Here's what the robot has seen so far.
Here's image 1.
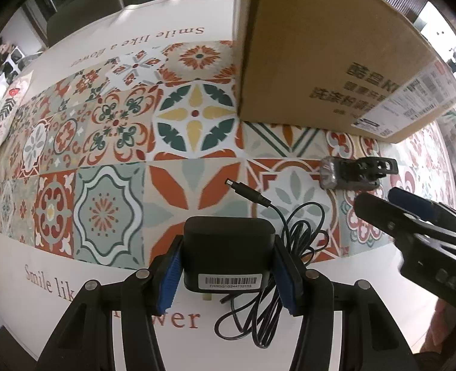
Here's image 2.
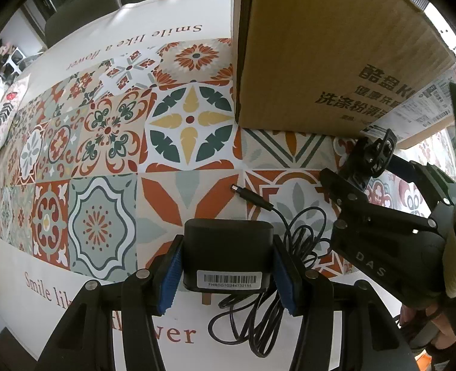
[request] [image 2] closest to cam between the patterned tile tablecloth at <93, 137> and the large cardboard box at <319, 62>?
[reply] large cardboard box
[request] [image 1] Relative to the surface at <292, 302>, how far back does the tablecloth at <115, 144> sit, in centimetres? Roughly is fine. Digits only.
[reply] 10
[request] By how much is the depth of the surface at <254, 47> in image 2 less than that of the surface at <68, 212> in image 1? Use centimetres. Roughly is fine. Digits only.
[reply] 7
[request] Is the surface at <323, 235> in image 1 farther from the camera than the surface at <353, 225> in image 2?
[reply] yes
